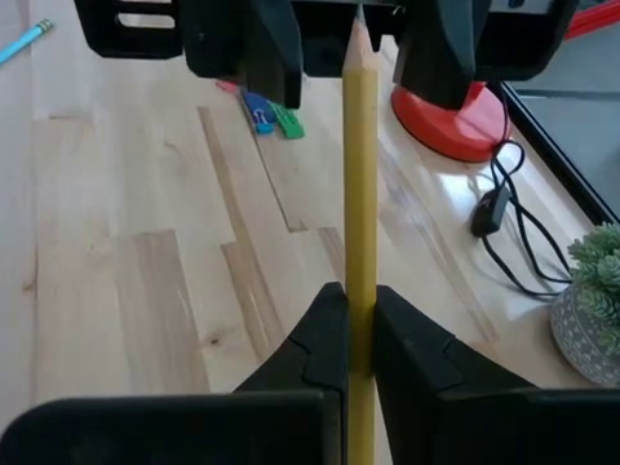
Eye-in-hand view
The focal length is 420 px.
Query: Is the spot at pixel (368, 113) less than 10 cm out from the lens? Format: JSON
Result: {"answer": true}
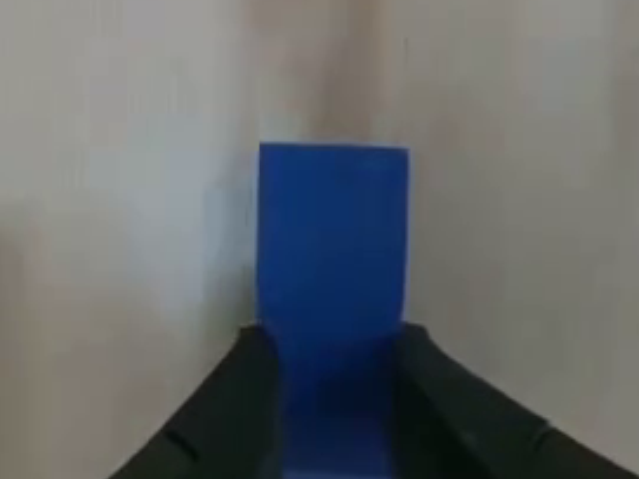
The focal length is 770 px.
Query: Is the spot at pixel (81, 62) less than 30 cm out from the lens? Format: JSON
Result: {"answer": true}
